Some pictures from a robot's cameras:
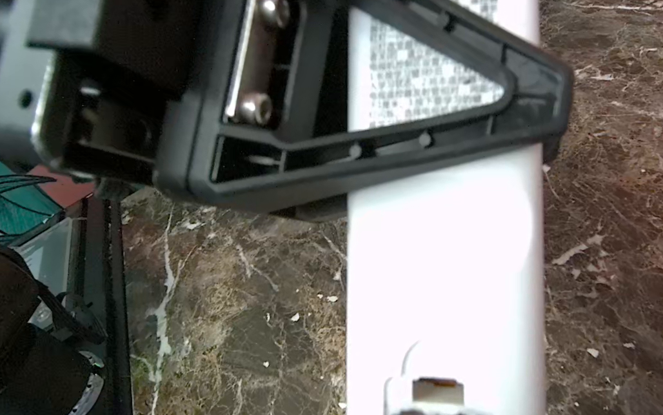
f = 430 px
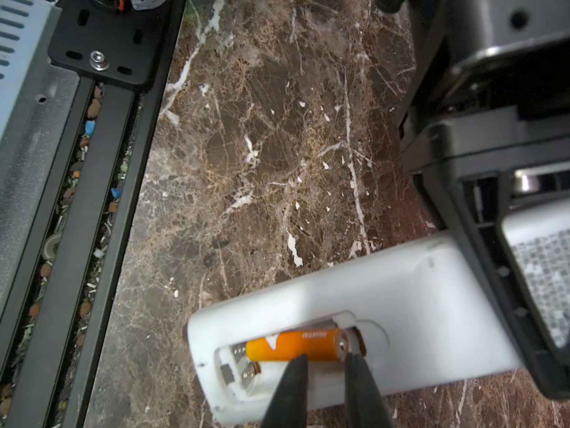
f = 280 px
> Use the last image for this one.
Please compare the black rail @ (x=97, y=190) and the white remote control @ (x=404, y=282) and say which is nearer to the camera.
white remote control
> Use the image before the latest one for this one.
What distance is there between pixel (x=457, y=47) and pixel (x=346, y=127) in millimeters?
35
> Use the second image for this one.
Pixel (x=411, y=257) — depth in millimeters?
93
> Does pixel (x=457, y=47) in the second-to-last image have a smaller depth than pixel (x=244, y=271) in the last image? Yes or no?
yes
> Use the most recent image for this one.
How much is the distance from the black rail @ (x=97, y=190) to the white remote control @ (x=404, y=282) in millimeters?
246
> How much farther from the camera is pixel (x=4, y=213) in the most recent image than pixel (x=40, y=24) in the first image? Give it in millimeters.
139
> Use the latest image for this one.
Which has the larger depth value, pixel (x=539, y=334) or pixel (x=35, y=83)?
pixel (x=35, y=83)
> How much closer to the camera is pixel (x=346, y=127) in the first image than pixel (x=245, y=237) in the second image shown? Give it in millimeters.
150
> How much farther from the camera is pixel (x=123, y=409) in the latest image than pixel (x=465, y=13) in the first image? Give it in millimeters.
129
